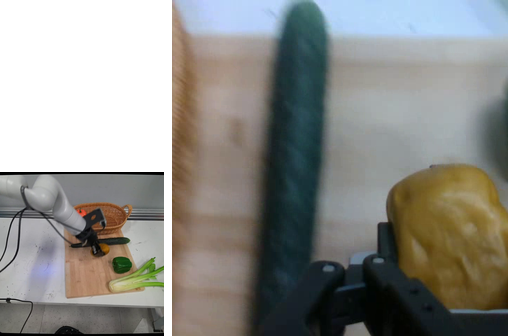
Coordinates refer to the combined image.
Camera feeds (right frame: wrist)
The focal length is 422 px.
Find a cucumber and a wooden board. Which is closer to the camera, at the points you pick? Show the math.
Cucumber: at (293, 169), depth ~ 26.3 cm
Wooden board: at (390, 105), depth ~ 30.1 cm
Comparison: 26.3 < 30.1
Answer: cucumber
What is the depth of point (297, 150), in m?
0.27
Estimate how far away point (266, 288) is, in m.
0.25
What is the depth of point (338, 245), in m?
0.27
